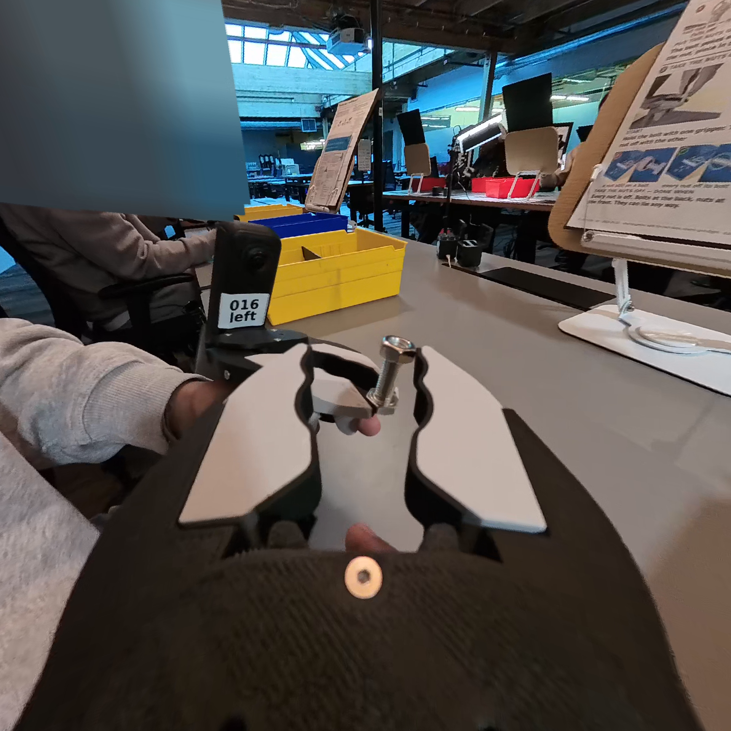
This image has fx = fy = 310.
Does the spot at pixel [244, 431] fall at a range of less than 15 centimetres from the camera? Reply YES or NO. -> YES.
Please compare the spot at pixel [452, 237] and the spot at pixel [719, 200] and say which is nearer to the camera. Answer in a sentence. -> When the spot at pixel [452, 237] and the spot at pixel [719, 200] are compared by distance to the camera, the closer is the spot at pixel [719, 200].
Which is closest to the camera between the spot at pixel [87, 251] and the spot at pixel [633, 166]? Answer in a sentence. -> Comparing how far the spot at pixel [87, 251] and the spot at pixel [633, 166] are from the camera, the nearer is the spot at pixel [633, 166].
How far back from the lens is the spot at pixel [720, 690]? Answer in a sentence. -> Relative to the camera, the spot at pixel [720, 690] sits at a depth of 15.4 centimetres.
